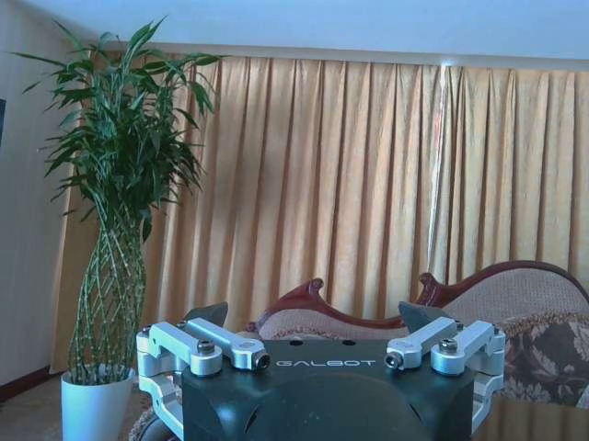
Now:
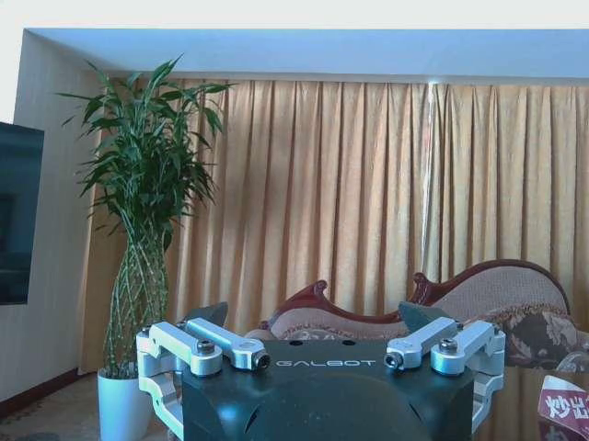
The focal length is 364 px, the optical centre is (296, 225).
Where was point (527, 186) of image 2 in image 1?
[546, 181]
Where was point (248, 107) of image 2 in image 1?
[243, 87]
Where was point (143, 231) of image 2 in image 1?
[117, 217]
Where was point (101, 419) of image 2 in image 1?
[64, 429]
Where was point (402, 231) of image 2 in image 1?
[407, 226]
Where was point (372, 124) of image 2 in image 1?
[378, 108]
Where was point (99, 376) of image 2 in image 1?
[63, 380]
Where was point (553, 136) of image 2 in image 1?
[576, 127]
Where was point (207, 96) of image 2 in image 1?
[197, 69]
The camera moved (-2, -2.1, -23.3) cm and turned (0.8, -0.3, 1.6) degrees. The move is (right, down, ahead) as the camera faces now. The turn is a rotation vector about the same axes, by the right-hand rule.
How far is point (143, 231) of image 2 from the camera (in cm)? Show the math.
Same point in image 1: (117, 217)
Lens distortion: small
Without the rotation = (117, 217) rotated by (-0.8, 0.3, -1.6) degrees = (119, 227)
Disparity in x = 119 - 143 = -24 px
Pixels from centre = 119 - 296 = -177 px
Depth = (focal length * move right - pixels from centre * move ahead) / disparity = (364 * (-2) - (-177) * (-23.3)) / (-24) = (-728 - 4124.1) / (-24) = -4852.1 / (-24) = 202.2 cm
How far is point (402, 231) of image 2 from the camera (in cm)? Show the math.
Same point in image 1: (407, 226)
Lens distortion: small
Without the rotation = (407, 226) rotated by (-0.8, 0.3, -1.6) degrees = (409, 228)
Disparity in x = 409 - 402 = 7 px, too small to triangulate
Estimated depth: about 260.6 cm
